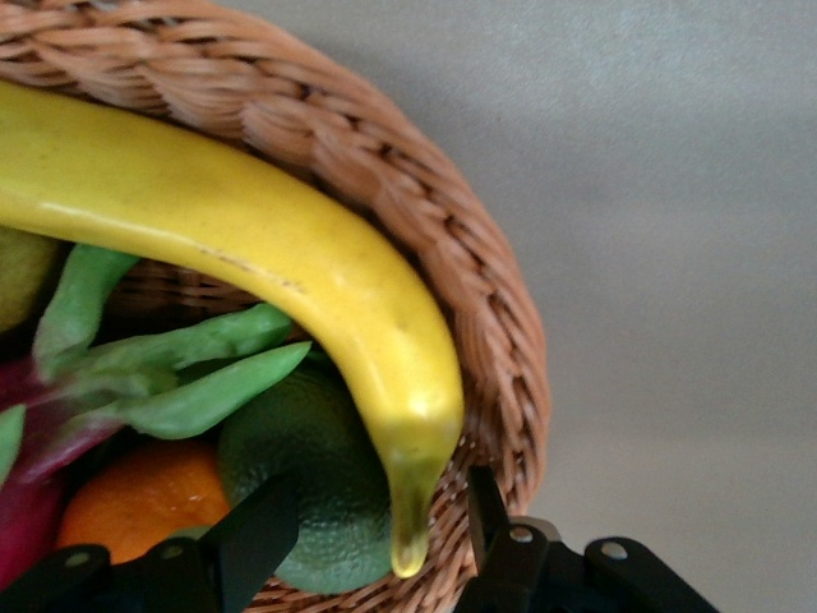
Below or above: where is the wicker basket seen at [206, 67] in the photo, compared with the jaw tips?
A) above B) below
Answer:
A
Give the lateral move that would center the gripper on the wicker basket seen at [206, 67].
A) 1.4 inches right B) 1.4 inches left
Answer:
B
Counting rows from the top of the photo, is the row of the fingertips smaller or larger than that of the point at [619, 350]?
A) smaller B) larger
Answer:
B
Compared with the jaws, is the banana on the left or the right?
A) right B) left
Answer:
B
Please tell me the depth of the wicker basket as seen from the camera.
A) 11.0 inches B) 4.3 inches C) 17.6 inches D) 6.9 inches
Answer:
B
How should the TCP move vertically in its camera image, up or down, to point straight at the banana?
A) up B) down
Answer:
A
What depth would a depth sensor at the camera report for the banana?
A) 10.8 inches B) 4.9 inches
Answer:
B
